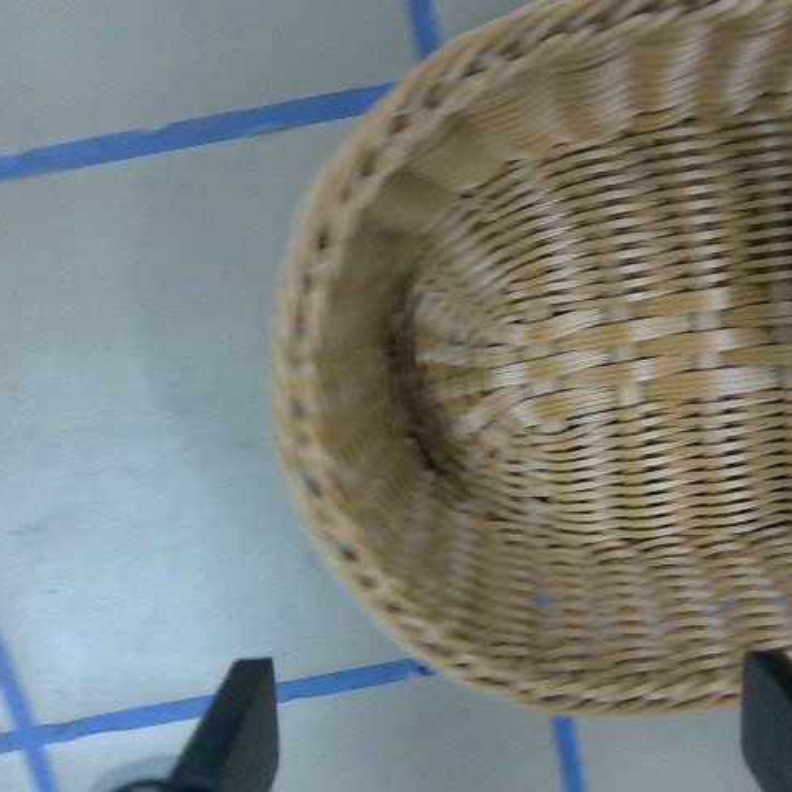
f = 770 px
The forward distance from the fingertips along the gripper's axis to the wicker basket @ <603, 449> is 152 millimeters.
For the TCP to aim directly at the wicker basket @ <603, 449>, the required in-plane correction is 50 millimeters to the right and 20 millimeters up.
